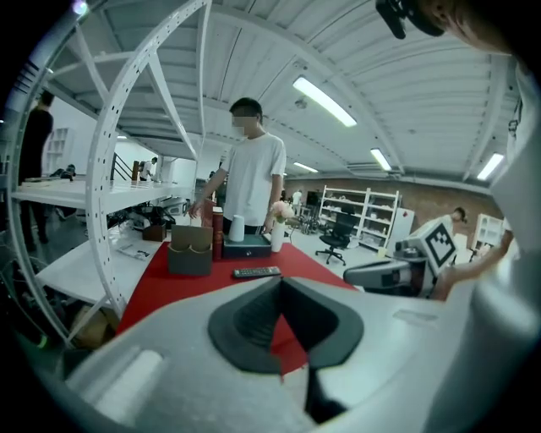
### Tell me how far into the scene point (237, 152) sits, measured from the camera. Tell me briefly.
The scene depth at point (237, 152) is 0.93 m.

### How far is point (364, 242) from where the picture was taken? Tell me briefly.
Measured from the camera, point (364, 242) is 3.67 m away.

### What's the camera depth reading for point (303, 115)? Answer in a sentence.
From the viewpoint of this photo, point (303, 115) is 2.29 m away.

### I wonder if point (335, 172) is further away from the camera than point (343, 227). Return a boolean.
True

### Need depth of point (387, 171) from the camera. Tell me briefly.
Along the camera's viewing axis, point (387, 171) is 3.30 m out.

